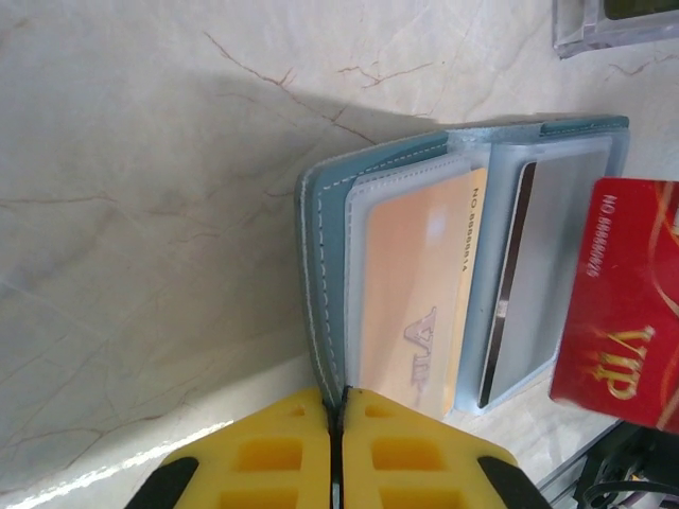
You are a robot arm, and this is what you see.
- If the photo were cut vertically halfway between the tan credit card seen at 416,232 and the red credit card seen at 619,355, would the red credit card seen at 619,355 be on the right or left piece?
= right
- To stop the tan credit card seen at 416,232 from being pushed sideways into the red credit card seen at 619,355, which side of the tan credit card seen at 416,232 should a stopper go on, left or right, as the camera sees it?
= right
